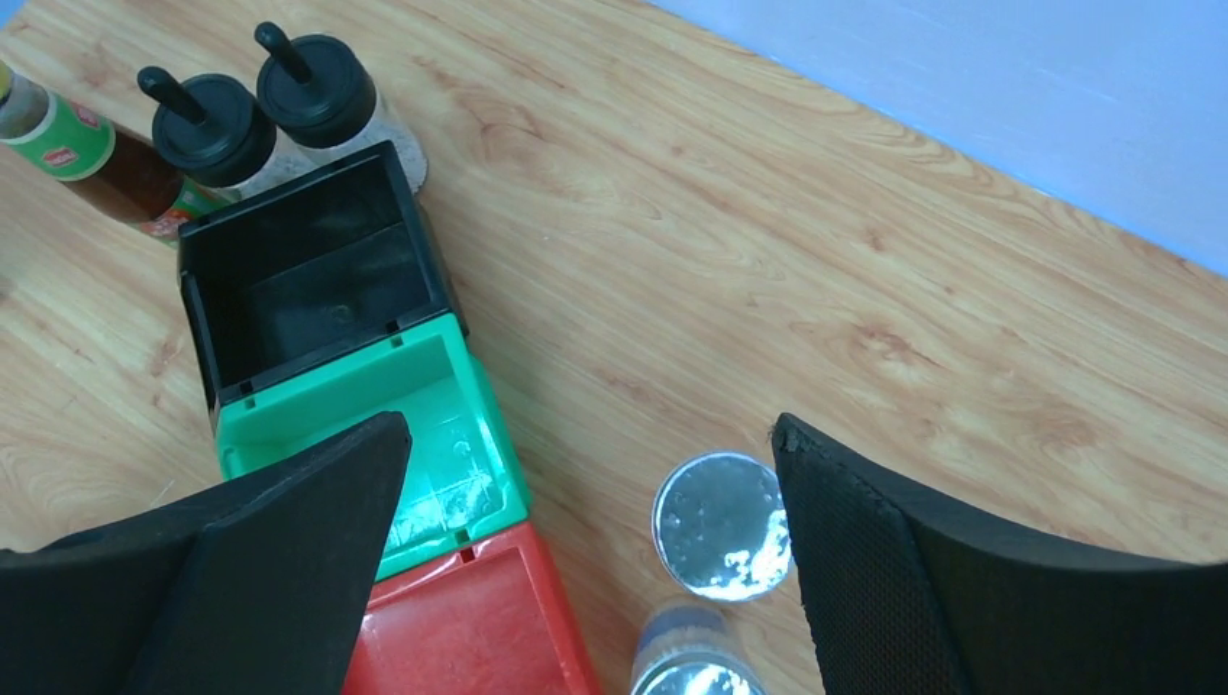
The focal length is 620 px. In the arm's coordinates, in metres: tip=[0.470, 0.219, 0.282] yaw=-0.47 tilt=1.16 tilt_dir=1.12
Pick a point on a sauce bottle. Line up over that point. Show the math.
Sauce bottle: at (87, 151)
Where the gripper would land: (624, 492)
Gap right in the picture ≈ -0.276 m
Gap up in the picture ≈ 0.166 m
Picture right, in the arm's axes = (cos(yaw), sin(yaw)) = (cos(-0.47), sin(-0.47)) = (0.892, -0.453)
Picture up, in the arm's axes = (-sin(yaw), cos(yaw)) = (0.453, 0.892)
Move = gap right · picture right + gap up · picture up = -0.276 · (0.892, -0.453) + 0.166 · (0.453, 0.892) = (-0.171, 0.273) m
Goal = tip + move = (0.470, 0.219) + (-0.171, 0.273) = (0.299, 0.492) m
Distance to move = √((-0.171)² + 0.273²) = 0.322 m
Lined up before the move (within 0.02 m)? 0.322 ≥ 0.02, so no
